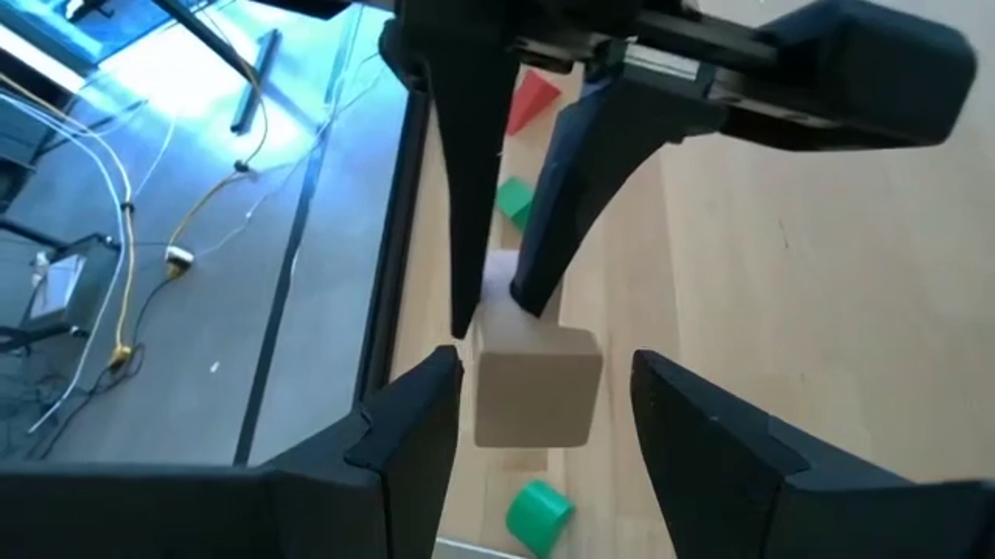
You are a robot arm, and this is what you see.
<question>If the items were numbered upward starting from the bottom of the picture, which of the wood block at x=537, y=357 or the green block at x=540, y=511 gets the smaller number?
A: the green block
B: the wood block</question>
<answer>A</answer>
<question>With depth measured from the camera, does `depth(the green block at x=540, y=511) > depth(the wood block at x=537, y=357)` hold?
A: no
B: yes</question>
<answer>B</answer>
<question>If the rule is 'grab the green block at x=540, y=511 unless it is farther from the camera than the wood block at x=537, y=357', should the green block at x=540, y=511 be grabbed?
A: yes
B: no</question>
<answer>B</answer>
